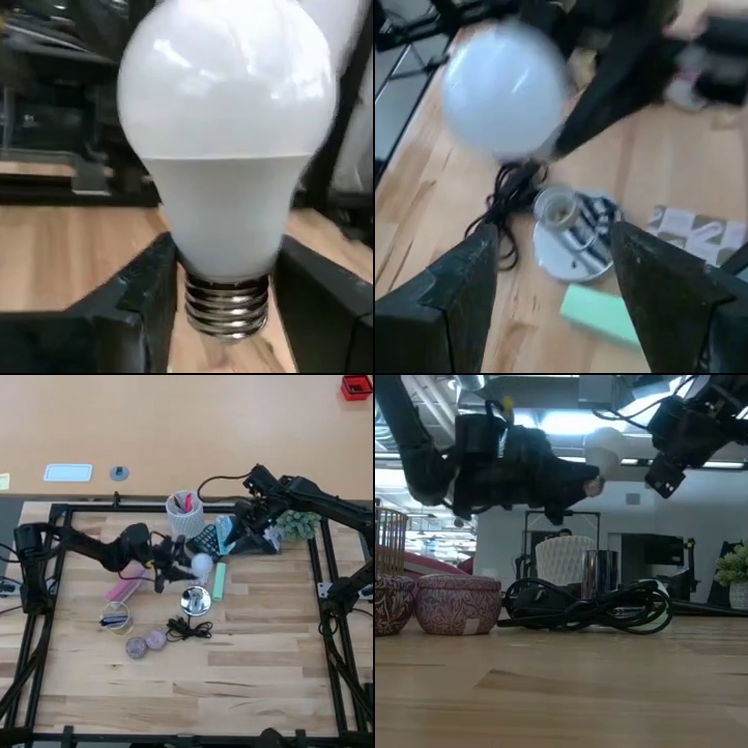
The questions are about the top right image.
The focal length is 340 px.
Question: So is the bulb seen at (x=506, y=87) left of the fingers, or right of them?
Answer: Left.

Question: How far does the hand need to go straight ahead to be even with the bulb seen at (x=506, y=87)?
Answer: 6.2 centimeters.

